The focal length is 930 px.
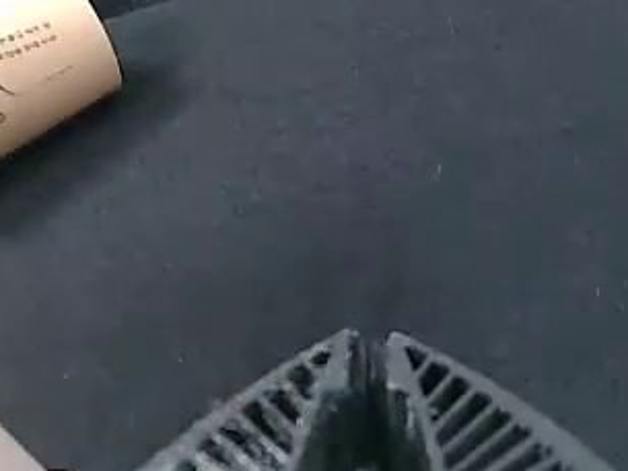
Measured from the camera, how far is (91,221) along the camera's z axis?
1.062ft

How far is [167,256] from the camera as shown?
299mm

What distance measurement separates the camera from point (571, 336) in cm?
22.7

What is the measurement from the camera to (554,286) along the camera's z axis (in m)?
0.238

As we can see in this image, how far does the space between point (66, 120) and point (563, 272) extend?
0.679ft

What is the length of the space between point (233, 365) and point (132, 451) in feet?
0.109

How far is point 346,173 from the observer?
11.60 inches

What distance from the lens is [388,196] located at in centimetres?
28.2

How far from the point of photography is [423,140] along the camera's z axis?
0.959ft

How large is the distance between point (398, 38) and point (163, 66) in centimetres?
9.7

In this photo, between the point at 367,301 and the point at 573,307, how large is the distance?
0.187 feet

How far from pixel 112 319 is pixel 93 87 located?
0.365 ft

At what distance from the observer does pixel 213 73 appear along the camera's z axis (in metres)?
0.359

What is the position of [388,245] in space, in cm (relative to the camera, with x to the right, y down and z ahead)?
(2.1, 0.3, 26.8)

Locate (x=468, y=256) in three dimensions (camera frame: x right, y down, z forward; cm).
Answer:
(4.2, 0.6, 25.5)

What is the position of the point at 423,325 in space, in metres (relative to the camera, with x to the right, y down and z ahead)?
(0.029, 0.024, 0.245)

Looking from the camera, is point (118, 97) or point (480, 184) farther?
point (118, 97)

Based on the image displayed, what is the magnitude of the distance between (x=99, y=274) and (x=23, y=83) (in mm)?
84

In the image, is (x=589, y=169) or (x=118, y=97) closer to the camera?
(x=589, y=169)

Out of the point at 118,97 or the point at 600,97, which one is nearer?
the point at 600,97

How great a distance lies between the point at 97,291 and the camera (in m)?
0.300
